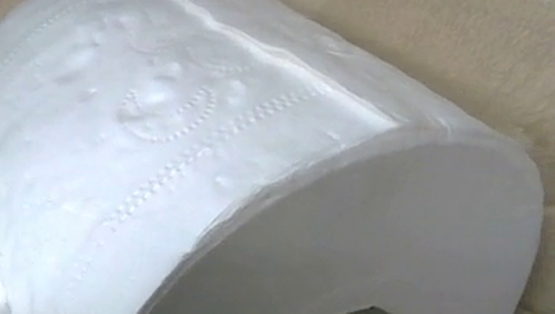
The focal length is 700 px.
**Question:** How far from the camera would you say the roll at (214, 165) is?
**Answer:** Looks like 4.2 in.

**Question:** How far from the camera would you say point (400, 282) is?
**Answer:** Looks like 5.3 in.

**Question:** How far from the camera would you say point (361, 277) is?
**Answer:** Looks like 4.9 in.

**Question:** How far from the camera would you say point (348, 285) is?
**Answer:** Looks like 4.9 in.

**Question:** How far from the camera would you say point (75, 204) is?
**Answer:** Looks like 4.5 in.

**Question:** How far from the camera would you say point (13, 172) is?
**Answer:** Looks like 5.0 in.

